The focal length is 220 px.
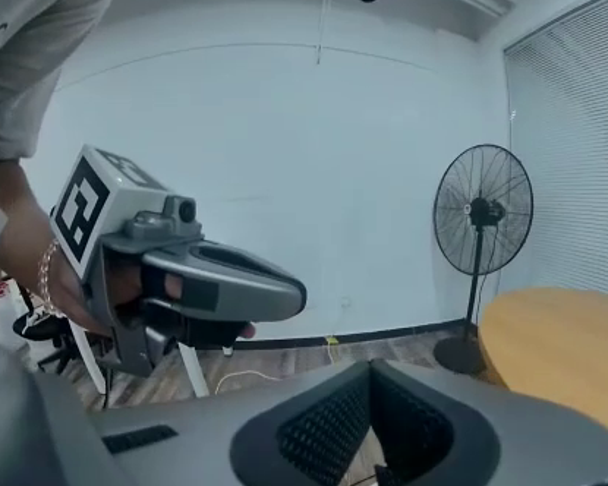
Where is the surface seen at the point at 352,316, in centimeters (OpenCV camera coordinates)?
(36.3, 58.4, 165.8)

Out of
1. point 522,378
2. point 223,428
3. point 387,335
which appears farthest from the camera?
point 387,335

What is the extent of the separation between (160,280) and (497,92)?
228.5 centimetres

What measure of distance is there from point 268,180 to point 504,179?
1.525 metres

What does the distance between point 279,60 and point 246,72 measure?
245 mm

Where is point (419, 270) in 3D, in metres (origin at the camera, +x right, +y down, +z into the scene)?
(0.909, 0.214, 1.587)

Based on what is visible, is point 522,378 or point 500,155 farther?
point 500,155

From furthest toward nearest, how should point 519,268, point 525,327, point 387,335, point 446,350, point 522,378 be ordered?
point 387,335 > point 446,350 > point 519,268 > point 525,327 > point 522,378

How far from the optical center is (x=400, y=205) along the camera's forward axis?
5.024 ft

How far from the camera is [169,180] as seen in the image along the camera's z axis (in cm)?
158.7

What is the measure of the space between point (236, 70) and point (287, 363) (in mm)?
2164

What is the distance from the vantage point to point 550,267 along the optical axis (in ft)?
2.744

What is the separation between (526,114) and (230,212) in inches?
87.76

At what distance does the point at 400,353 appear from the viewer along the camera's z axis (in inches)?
56.54

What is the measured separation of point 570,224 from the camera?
2.282 feet

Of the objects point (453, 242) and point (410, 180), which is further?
point (410, 180)

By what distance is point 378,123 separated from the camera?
1.460 metres

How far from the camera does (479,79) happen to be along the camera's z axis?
1.329 metres

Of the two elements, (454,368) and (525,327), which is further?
(454,368)

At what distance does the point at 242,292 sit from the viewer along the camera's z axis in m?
0.151

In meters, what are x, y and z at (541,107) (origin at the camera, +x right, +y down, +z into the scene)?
(1.477, -0.968, 0.808)

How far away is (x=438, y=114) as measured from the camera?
1.414 metres

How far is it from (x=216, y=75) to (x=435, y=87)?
5.540ft
